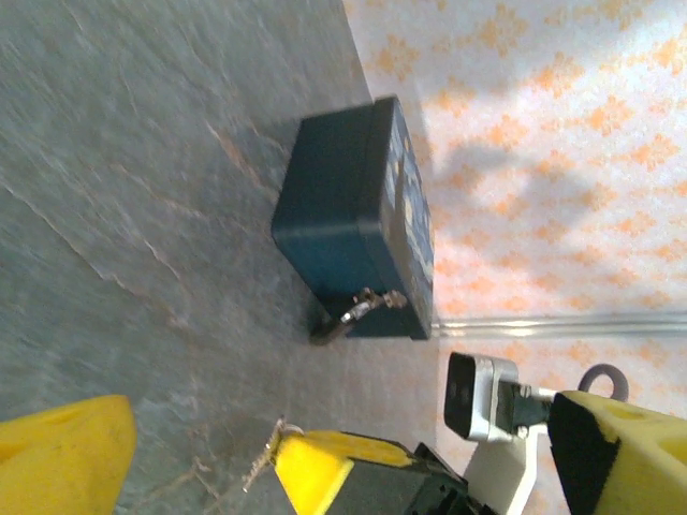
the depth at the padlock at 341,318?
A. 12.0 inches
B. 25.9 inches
A
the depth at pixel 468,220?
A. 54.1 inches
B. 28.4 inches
B
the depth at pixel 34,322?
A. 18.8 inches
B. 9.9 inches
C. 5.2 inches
C
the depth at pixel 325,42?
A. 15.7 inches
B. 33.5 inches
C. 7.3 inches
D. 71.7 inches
A
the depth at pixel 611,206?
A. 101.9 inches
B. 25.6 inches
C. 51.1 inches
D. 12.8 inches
B
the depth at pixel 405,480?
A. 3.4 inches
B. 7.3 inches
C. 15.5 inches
B
